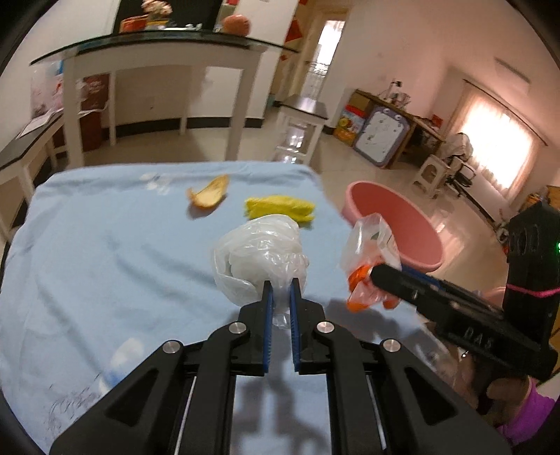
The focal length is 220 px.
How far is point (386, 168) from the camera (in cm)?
233.8
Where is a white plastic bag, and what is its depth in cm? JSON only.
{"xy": [263, 250], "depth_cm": 12.8}
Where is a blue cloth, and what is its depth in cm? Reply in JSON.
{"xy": [107, 277], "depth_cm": 16.5}
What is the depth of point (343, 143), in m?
2.549
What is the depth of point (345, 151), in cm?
229.2
